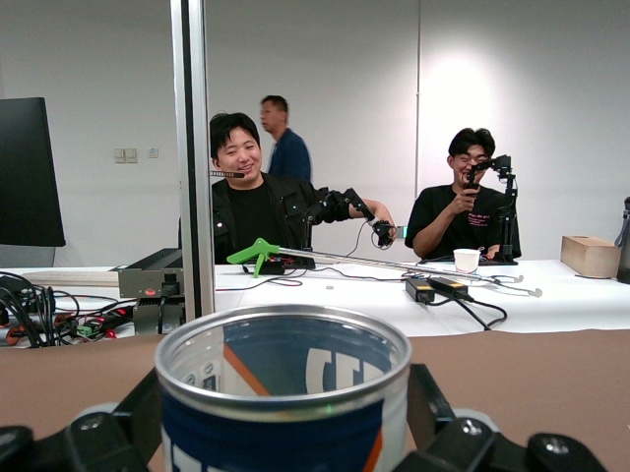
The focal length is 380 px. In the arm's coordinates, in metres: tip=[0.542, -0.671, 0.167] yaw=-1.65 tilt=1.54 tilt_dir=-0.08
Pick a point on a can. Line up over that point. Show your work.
Can: at (272, 387)
Going straight down, the gripper lands: below the image
Error right in the image: about -0.007 m
Error up in the image: about -0.018 m, ignoring height (the point only appears above the landing spot because of the viewpoint)
Image right, in the arm's axes = (cos(yaw), sin(yaw)) = (cos(-1.65), sin(-1.65)) = (-0.079, -0.997)
Image up, in the arm's axes = (-sin(yaw), cos(yaw)) = (0.997, -0.079)
Move = error right * image right + error up * image up = -0.007 * (-0.079, -0.997) + (-0.018) * (0.997, -0.079) = (-0.017, 0.008) m
Goal = tip + move = (0.542, -0.671) + (-0.017, 0.008) = (0.525, -0.663) m
Length of the move = sqrt((-0.017)^2 + 0.008^2) = 0.019 m
Lined up before the move (within 0.02 m)? 0.019 < 0.02, so yes
